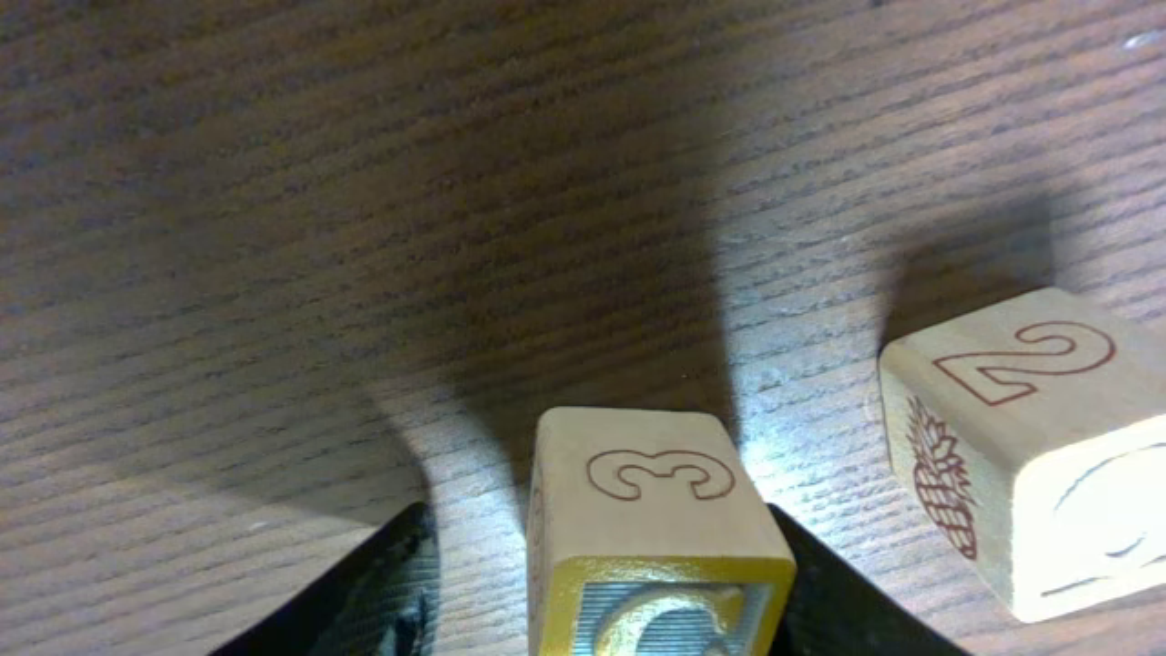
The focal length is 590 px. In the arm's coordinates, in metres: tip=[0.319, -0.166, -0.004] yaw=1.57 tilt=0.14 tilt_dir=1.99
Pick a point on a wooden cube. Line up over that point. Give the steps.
Wooden cube: at (1026, 383)
Going straight down, the gripper lands at: (577, 512)
Error right in the image ≈ 0.056 m
Error up in the image ≈ 0.033 m
Image right, in the arm's axes = (cos(yaw), sin(yaw)) = (cos(1.57), sin(1.57)) = (0.001, 1.000)
Image up, in the arm's axes = (-sin(yaw), cos(yaw)) = (-1.000, 0.001)
Move = error right × image right + error up × image up = 0.056 × (0.001, 1.000) + 0.033 × (-1.000, 0.001) = (-0.033, 0.056) m
Goal = tip + move = (0.319, -0.166) + (-0.033, 0.056) = (0.286, -0.110) m
Length of the move = √((-0.033)² + 0.056²) = 0.065 m
Lined up before the move (within 0.02 m)? 0.065 ≥ 0.02, so no
